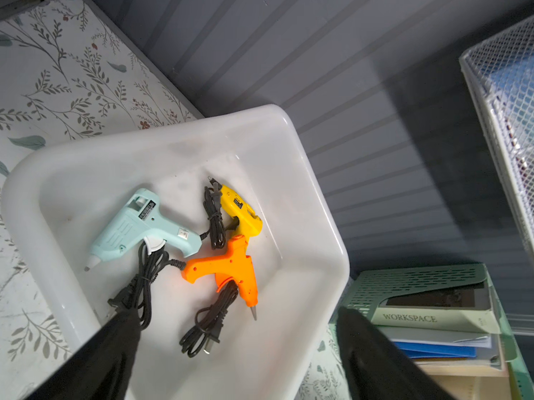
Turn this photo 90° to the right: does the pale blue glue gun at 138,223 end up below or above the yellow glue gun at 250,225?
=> above
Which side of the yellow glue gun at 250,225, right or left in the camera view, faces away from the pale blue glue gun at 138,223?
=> right
